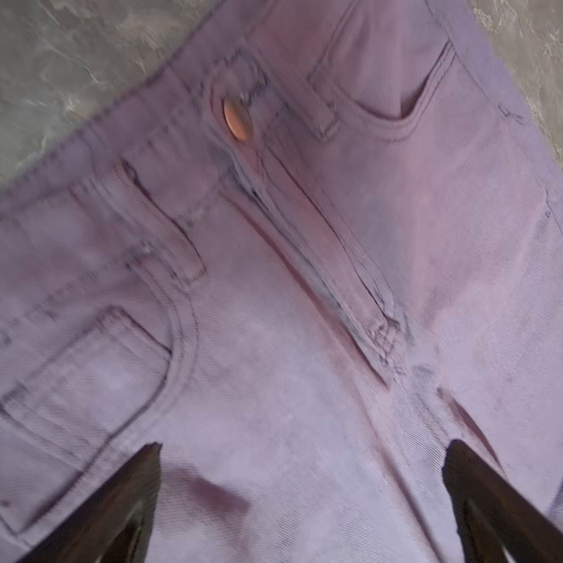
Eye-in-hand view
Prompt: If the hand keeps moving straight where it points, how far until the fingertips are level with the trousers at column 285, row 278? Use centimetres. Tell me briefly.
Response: 10 centimeters.

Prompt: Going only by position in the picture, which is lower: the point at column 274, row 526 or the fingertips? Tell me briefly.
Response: In the picture, the point at column 274, row 526 appears lower than the fingertips.

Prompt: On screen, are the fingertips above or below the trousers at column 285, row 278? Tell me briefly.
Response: The fingertips appear below the trousers at column 285, row 278 in the image.

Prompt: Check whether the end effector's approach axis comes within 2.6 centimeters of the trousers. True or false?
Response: true

